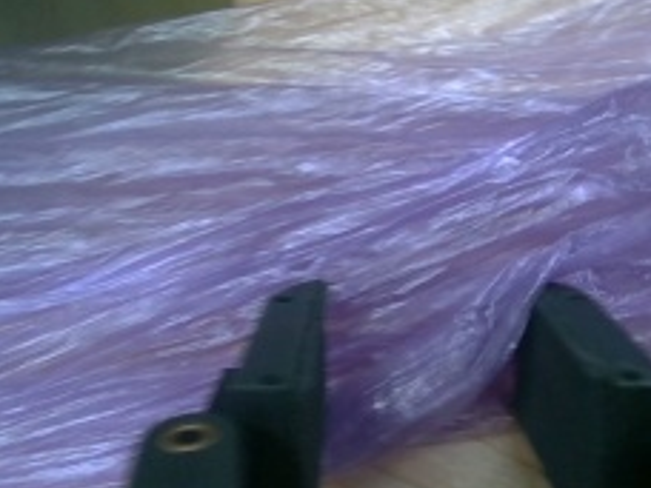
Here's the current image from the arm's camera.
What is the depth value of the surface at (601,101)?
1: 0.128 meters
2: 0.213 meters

1

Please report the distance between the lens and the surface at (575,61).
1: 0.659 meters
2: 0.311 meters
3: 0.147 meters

3

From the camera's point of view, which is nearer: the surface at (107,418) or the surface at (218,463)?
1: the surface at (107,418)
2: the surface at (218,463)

2

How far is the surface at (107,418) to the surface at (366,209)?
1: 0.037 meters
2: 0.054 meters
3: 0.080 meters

2

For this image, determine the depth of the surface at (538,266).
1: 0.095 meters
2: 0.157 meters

1

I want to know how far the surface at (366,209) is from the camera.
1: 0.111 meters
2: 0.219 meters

1

